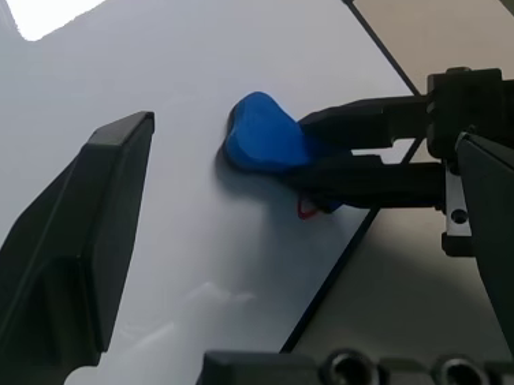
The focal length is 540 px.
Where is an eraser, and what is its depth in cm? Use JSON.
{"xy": [264, 135], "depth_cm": 28.5}
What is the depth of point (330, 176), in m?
0.275
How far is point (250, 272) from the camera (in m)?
0.274
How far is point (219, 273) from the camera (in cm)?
26.5
